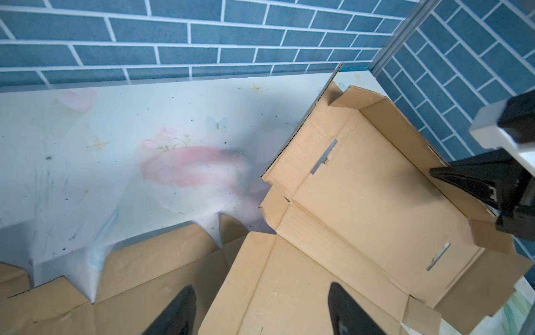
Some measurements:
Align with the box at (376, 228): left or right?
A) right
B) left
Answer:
A) right
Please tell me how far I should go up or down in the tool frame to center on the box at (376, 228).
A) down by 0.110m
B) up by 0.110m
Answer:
A) down by 0.110m
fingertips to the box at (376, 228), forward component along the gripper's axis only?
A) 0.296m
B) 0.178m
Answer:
B) 0.178m
